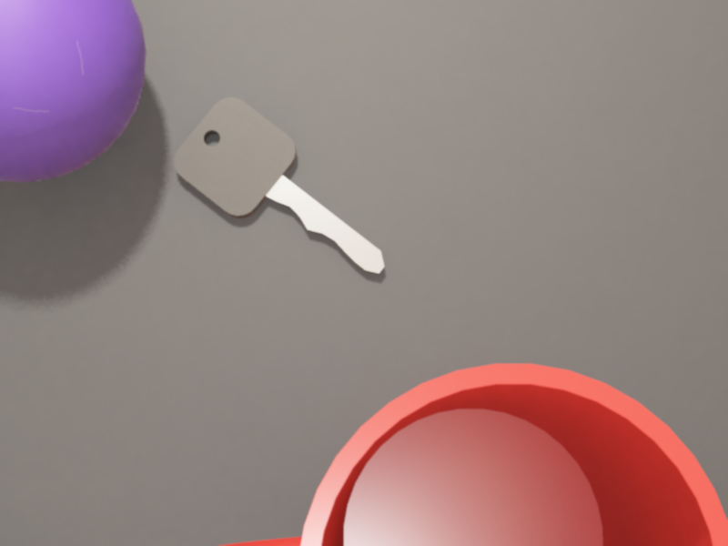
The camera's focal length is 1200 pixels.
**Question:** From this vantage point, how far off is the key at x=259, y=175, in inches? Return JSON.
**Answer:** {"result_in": 11.4}

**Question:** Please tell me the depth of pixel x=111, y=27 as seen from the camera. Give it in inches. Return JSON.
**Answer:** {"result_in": 10.0}

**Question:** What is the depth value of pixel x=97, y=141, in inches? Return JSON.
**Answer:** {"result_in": 10.4}

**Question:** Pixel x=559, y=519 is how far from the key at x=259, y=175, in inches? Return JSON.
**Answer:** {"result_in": 4.2}

